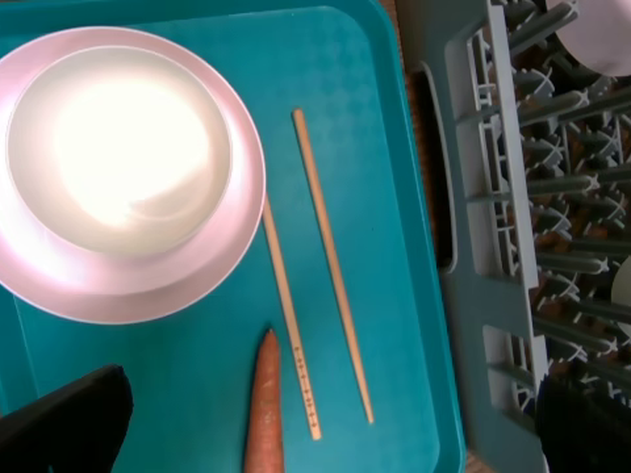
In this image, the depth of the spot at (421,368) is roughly 33.4 cm.
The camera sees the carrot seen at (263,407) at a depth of 29.4 cm.
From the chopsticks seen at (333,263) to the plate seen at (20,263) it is 20.2 cm.
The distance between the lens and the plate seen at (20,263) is 27.5 cm.
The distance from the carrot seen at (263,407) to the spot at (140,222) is 15.1 cm.
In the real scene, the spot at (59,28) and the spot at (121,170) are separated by 9.7 cm, point to point.
